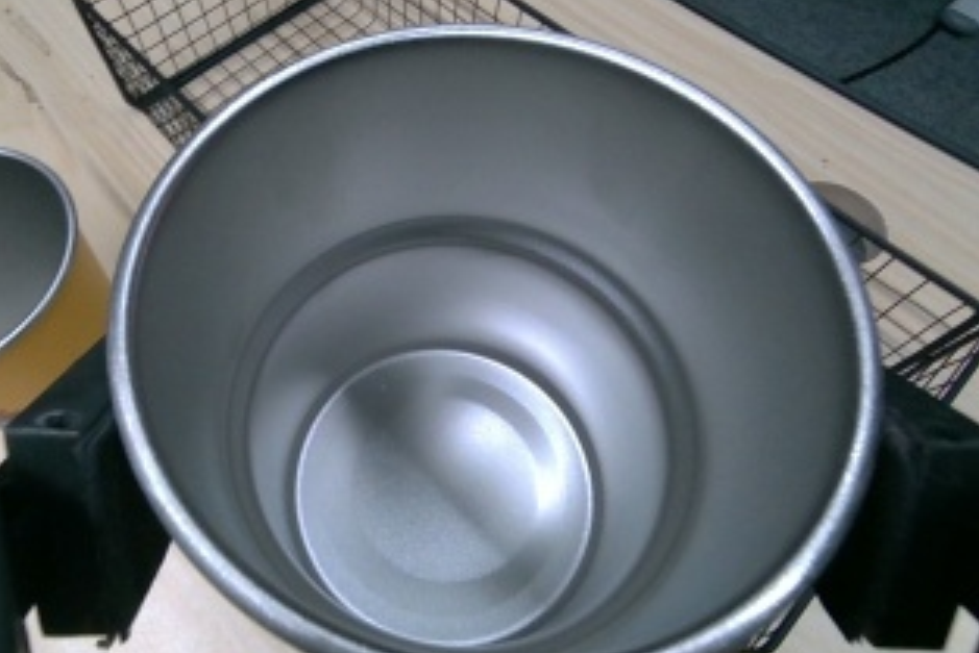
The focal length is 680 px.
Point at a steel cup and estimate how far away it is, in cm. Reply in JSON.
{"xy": [498, 345], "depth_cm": 10.7}
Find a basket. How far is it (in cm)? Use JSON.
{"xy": [245, 4], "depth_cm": 41.9}
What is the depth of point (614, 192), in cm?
8.2
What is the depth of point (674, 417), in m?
0.09
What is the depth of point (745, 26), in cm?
131.4
